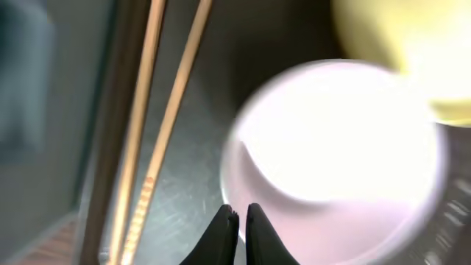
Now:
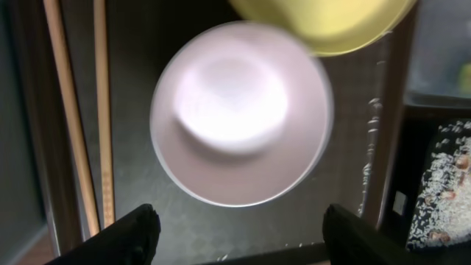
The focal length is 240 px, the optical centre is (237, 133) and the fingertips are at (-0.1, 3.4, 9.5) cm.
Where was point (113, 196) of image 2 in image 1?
[149, 203]
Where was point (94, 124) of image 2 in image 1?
[157, 124]
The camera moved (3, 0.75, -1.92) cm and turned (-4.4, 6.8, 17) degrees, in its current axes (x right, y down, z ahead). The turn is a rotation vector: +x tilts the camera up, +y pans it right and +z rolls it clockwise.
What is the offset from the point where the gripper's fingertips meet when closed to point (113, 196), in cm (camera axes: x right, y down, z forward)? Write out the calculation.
Same point in image 1: (149, 203)
Lens distortion: small
Corrected for the turn = (149, 203) rotated by (4.4, -6.8, -17) degrees = (141, 214)
Shift in x = 141 - 113 = 28 px
Pixels from centre = 141 - 237 = -96 px
Depth = (focal length × move right - pixels from centre × move ahead) / shift = (240 × 3 - (-96) × (-1.92)) / 28 = (720 - 184.32) / 28 = 535.68 / 28 = 19.1 cm
Right of the camera = (x - centre x) × depth / focal length = (113 - 237) × 19.1 / 240 = -9.9 cm
Down from the camera = (y - centre y) × depth / focal length = (196 - 133) × 19.1 / 240 = 5.0 cm
Offset = (right, down, depth) - fingertips = (-9.9, 5.0, 19.1) - (-0.1, 3.4, 9.5) = (-9.8, 1.6, 9.6) cm
Would the fingertips close on that exact spot? no
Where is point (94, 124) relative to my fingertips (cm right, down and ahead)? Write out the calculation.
Same point in image 1: (157, 124)
Lens distortion: small
Corrected for the turn = (157, 124) rotated by (4.4, -6.8, -17) degrees = (122, 134)
Shift in x = 122 - 94 = 28 px
Pixels from centre = 122 - 237 = -115 px
Depth = (focal length × move right - pixels from centre × move ahead) / shift = (240 × 3 - (-115) × (-1.92)) / 28 = (720 - 220.8) / 28 = 499.2 / 28 = 17.8 cm
Right of the camera = (x - centre x) × depth / focal length = (94 - 237) × 17.8 / 240 = -10.6 cm
Down from the camera = (y - centre y) × depth / focal length = (124 - 133) × 17.8 / 240 = -0.7 cm
Offset = (right, down, depth) - fingertips = (-10.6, -0.7, 17.8) - (-0.1, 3.4, 9.5) = (-10.5, -4.1, 8.3) cm
Would the fingertips close on that exact spot? no
